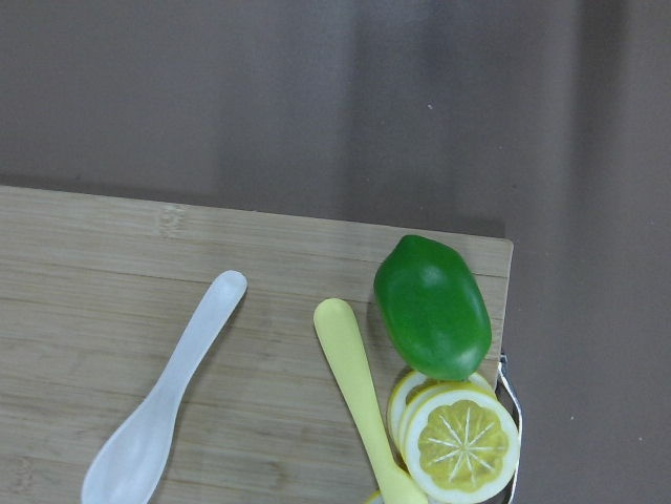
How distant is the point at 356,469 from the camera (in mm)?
264

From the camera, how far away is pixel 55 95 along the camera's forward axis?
0.286m

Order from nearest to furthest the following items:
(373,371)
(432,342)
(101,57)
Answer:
(432,342) < (373,371) < (101,57)

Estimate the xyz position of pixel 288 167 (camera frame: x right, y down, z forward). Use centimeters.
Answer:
(-2.8, -4.8, 27.9)

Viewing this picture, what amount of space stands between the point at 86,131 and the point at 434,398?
0.813 feet

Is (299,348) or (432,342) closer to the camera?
(432,342)

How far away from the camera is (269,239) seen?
26.5cm

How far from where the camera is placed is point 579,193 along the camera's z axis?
27.0 centimetres

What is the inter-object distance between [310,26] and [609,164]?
18.4 cm

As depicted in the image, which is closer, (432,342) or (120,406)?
(432,342)

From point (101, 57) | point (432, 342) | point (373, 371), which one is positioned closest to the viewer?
point (432, 342)

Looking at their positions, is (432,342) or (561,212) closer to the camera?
(432,342)

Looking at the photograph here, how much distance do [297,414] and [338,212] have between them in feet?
0.375

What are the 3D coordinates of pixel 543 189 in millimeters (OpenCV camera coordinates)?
(115, -34, 271)

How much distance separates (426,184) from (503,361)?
10.8cm

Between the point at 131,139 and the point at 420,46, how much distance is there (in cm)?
17.5

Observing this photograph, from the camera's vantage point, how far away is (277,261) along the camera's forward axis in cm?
26.5

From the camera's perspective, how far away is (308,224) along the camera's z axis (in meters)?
0.264

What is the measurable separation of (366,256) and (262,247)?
0.187 feet

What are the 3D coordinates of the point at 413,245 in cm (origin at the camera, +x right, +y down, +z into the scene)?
(3.6, -0.2, 22.8)

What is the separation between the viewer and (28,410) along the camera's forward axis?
0.904ft

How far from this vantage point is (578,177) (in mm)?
269

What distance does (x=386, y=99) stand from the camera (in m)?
0.275
